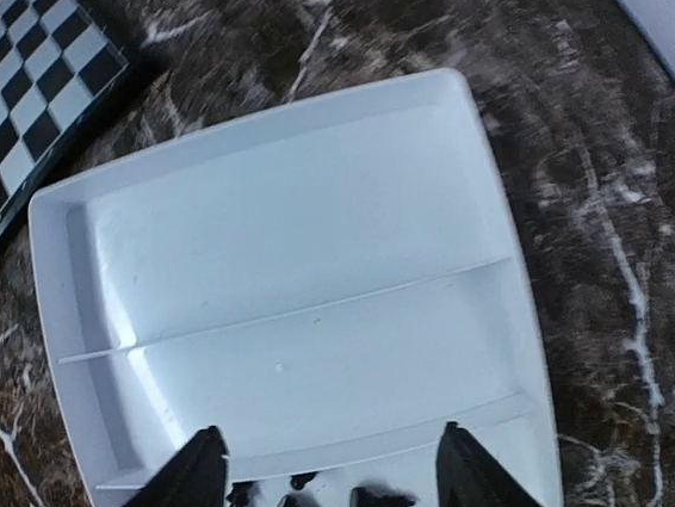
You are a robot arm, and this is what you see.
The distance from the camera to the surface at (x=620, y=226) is 21.9 centimeters.
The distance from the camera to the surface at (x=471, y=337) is 21.6 centimeters.
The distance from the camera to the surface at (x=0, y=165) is 22.8 centimeters.
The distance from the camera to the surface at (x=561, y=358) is 21.4 centimeters.
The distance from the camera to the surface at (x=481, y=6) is 23.7 centimeters.
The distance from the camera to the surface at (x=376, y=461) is 21.0 centimeters.
